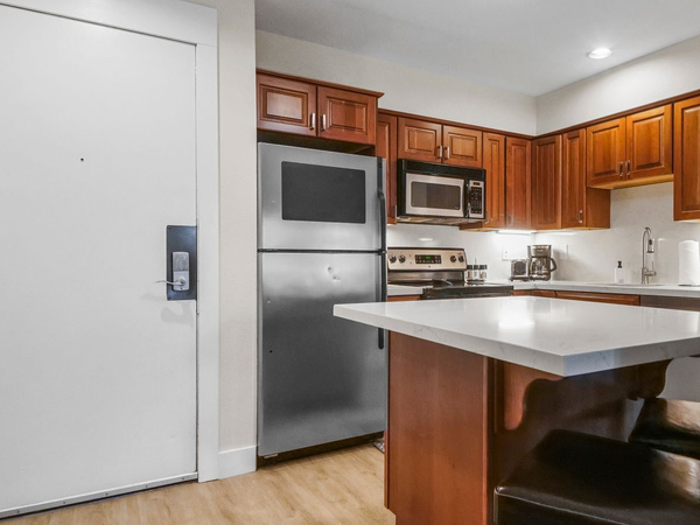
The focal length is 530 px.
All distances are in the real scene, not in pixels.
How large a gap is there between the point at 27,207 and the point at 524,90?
3.80 m

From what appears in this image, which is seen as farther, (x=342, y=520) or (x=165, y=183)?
(x=165, y=183)

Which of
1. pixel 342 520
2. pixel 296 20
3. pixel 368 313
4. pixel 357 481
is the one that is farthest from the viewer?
pixel 296 20

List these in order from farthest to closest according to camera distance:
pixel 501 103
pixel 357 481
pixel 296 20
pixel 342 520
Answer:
pixel 501 103 → pixel 296 20 → pixel 357 481 → pixel 342 520

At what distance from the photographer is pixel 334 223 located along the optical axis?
3.15 m

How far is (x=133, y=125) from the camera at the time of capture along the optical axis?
2702 mm

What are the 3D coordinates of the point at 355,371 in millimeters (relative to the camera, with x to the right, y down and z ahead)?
(50, 660, 3185)

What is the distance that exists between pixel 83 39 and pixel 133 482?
208 cm

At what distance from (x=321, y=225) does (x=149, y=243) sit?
0.90 meters

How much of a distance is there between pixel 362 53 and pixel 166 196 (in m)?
1.98

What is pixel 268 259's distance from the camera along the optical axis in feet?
9.79

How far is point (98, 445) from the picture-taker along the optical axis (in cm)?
262

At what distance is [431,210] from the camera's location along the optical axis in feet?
13.1

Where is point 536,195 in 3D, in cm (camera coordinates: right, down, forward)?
(169, -60, 458)

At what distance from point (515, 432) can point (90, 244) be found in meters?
2.09

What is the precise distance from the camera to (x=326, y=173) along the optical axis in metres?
3.15

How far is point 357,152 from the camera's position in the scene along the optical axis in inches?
149

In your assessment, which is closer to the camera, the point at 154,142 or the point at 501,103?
the point at 154,142

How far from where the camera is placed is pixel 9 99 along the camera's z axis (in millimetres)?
2523

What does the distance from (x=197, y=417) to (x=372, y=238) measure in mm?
1384

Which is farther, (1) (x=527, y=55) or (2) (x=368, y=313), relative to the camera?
(1) (x=527, y=55)

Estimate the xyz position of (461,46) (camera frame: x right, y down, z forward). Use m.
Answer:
(0.80, -1.51, 3.65)

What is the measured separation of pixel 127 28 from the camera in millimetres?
2710
